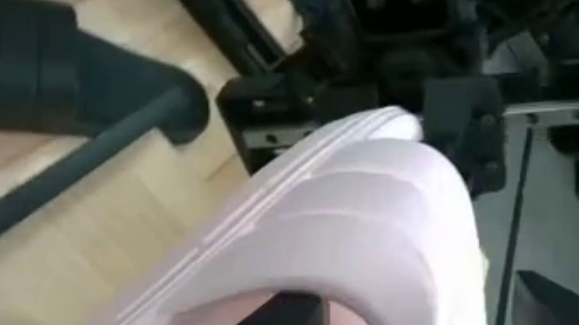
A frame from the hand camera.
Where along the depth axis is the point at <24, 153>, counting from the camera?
43 centimetres
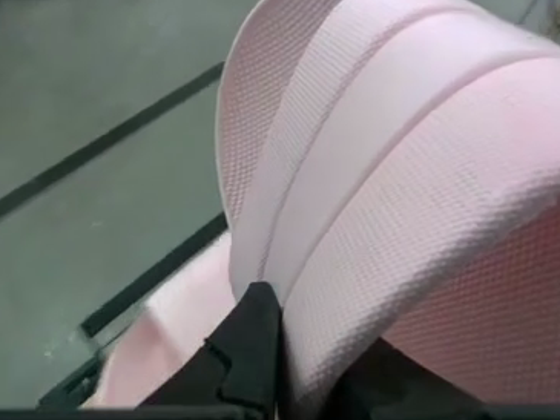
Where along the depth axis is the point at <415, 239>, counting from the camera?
7 centimetres
